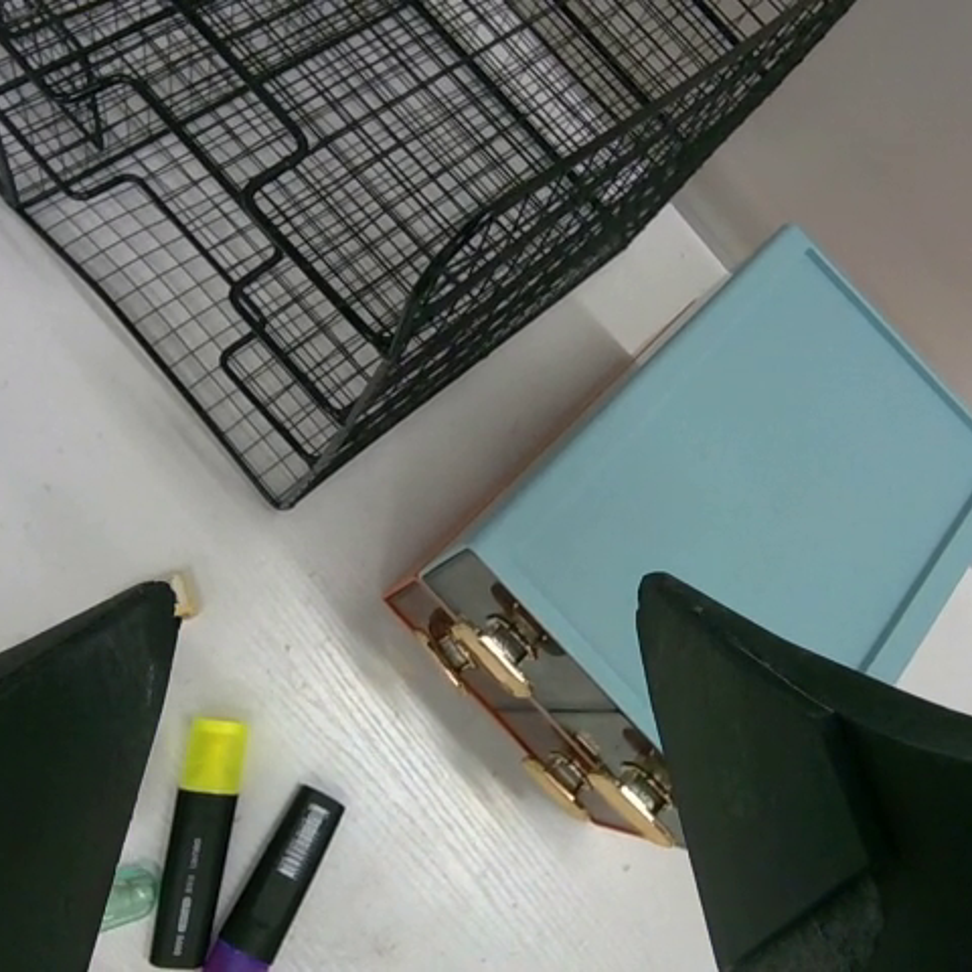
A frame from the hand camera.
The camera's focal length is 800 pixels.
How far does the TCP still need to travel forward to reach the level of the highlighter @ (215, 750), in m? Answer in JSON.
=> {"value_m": 0.063}
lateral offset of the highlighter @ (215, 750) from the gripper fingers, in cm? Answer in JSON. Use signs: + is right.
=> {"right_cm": -9.4}
